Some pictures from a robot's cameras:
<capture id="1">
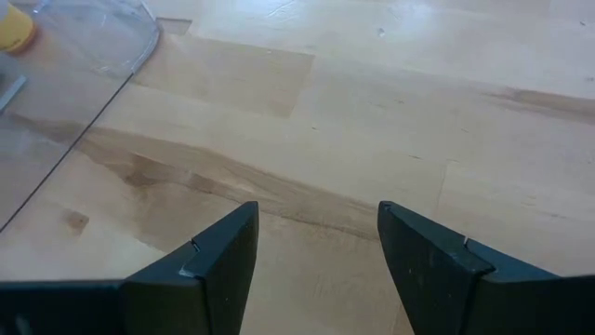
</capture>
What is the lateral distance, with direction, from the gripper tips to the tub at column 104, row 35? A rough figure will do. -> The side-to-side move that centers the gripper on the tub at column 104, row 35 is 6 inches left.
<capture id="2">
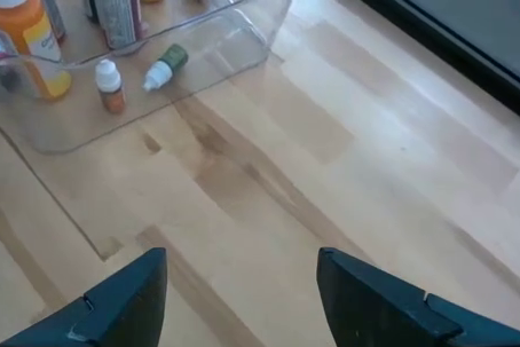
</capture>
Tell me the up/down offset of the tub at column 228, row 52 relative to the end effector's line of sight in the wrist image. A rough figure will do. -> Looking through the wrist camera, the vertical separation between the gripper's forward line and the tub at column 228, row 52 is 3 inches up.
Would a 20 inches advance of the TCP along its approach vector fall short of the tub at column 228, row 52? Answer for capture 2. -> nope
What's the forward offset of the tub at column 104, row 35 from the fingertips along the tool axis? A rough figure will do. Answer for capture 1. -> For the fingertips to be even with the tub at column 104, row 35, the arm must advance 6 inches.
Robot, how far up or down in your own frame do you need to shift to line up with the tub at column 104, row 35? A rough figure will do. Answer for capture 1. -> Viewed through the wrist-mounted camera, the tub at column 104, row 35 is displaced vertically from the gripper's boresight by 3 inches up.
